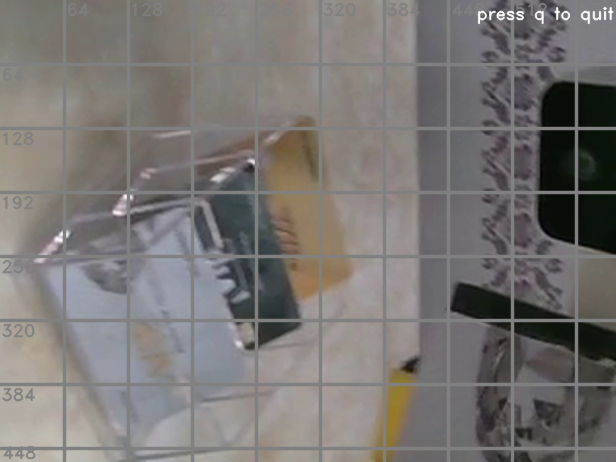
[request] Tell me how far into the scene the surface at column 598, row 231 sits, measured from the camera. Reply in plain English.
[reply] It's about 0.193 metres away.
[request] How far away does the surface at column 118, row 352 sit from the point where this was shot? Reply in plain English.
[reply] It's 0.308 metres away.
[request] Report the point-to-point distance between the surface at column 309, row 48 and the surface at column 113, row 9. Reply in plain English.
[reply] About 0.179 metres.
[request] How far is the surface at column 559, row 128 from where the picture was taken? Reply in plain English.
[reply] I'd estimate 0.193 metres.
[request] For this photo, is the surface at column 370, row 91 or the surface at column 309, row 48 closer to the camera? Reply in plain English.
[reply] The surface at column 309, row 48, by the look of it.
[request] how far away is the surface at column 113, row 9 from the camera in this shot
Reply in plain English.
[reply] About 0.323 metres from the camera.
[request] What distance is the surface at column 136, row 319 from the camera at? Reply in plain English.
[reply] The depth is 0.304 metres.
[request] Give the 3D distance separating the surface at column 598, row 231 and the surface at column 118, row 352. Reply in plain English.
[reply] approx 0.188 metres
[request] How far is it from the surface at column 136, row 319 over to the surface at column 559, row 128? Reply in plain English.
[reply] Roughly 0.176 metres.
